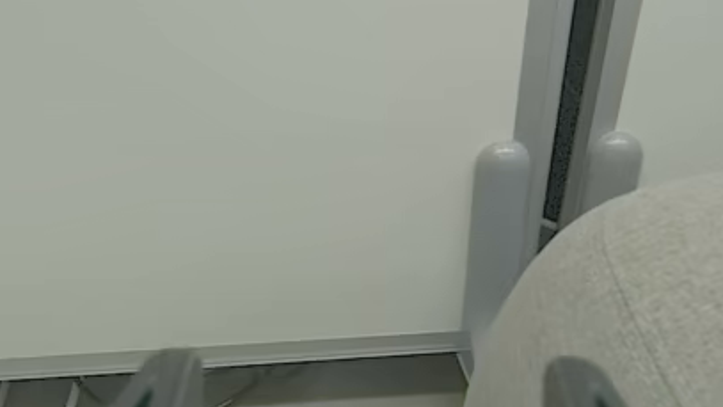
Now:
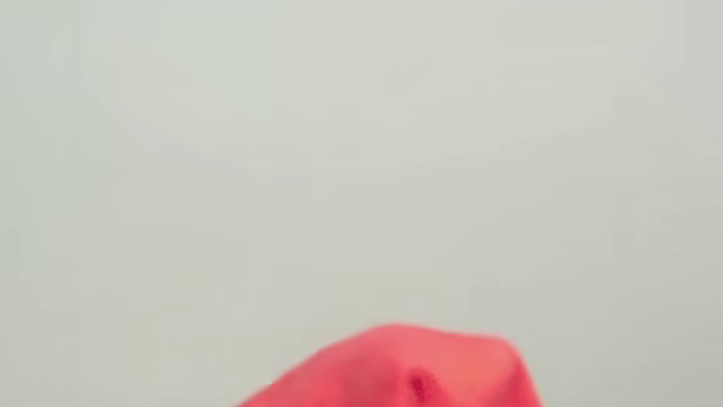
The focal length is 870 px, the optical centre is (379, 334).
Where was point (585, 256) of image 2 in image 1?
[165, 19]
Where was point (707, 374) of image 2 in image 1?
[326, 145]
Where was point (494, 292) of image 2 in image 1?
[71, 75]
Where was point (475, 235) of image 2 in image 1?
[30, 4]
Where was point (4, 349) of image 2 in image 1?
out of view
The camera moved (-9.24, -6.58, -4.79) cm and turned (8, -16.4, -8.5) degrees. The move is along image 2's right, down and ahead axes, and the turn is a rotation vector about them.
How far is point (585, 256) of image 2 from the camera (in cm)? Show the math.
In image 1: (165, 19)
Lens distortion: small
With the camera's turn undone = (165, 19) rotated by (-8, 16.4, 8.5) degrees = (458, 148)
Parallax in x = 458 - 585 = -127 px
Pixels from centre = 458 - 379 = 79 px
Depth = (focal length * move right - pixels from centre * move ahead) / parallax = (870 * (-9.24) - 79 * (-4.79)) / (-127) = (-8038.8 - (-378.41)) / (-127) = -7660.39 / (-127) = 60.3 cm
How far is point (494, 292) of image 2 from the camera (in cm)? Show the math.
In image 1: (71, 75)
Lens distortion: small
With the camera's turn undone = (71, 75) rotated by (-8, 16.4, 8.5) degrees = (366, 191)
Parallax in x = 366 - 494 = -128 px
Pixels from centre = 366 - 379 = -13 px
Depth = (focal length * move right - pixels from centre * move ahead) / parallax = (870 * (-9.24) - (-13) * (-4.79)) / (-128) = (-8038.8 - 62.27) / (-128) = -8101.07 / (-128) = 63.3 cm
